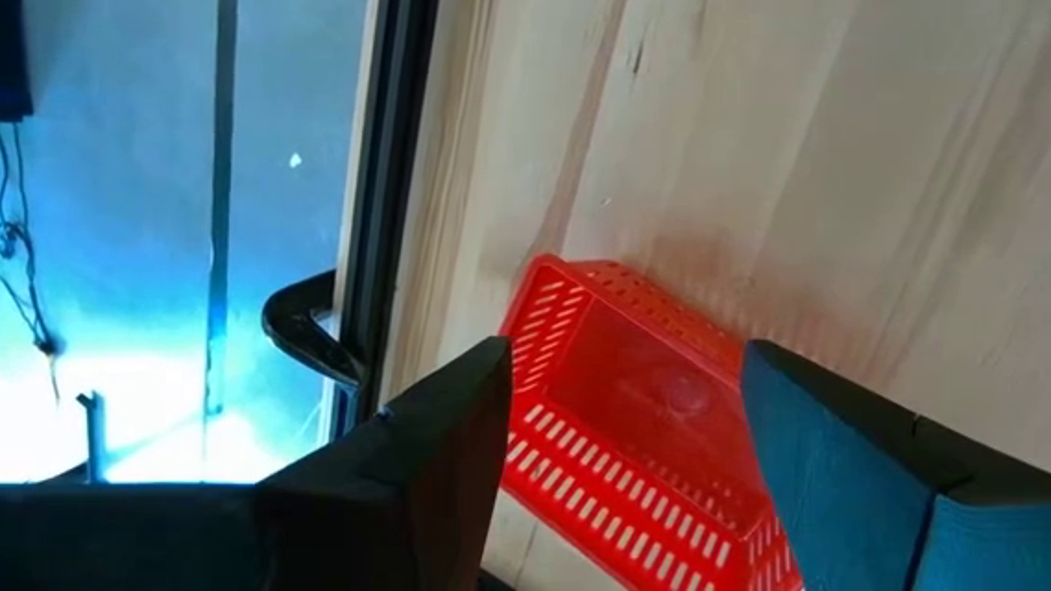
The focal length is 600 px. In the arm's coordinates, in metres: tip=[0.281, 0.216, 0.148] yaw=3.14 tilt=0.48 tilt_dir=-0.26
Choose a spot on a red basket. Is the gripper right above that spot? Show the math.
Red basket: at (617, 425)
Spot straight below the gripper: (783, 229)
Offset right in the image ~ -0.074 m
Offset up in the image ~ -0.107 m
Image right, in the arm's axes = (cos(yaw), sin(yaw)) = (cos(3.14), sin(3.14)) = (-1.000, 0.002)
Image up, in the arm's axes = (-sin(yaw), cos(yaw)) = (-0.002, -1.000)
Move = offset right * image right + offset up * image up = -0.074 * (-1.000, 0.002) + (-0.107) * (-0.002, -1.000) = (0.074, 0.107) m
Goal = tip + move = (0.281, 0.216) + (0.074, 0.107) = (0.355, 0.323) m
Distance to move = sqrt(0.074**2 + 0.107**2) = 0.130 m
Lined up (within 0.02 m)? 0.130 >= 0.02, so no
